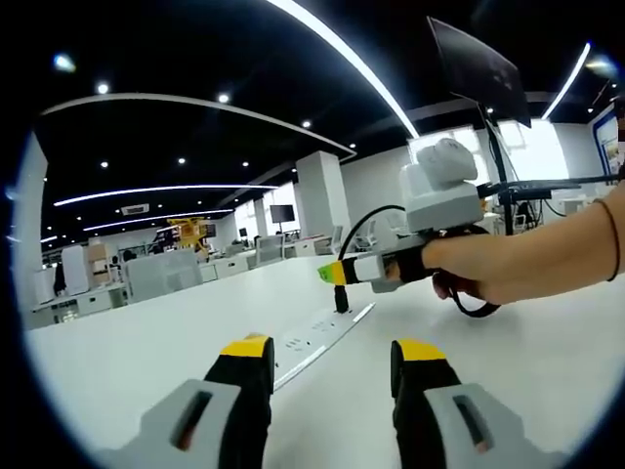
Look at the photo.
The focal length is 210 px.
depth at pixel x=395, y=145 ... 4.53 metres
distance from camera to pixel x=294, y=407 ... 0.11 metres
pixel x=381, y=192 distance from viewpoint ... 5.02 metres
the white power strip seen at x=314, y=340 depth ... 0.20 metres
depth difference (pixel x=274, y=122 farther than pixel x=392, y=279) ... 2.59 metres
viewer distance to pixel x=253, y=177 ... 5.05 metres
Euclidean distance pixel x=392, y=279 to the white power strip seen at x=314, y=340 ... 0.10 metres
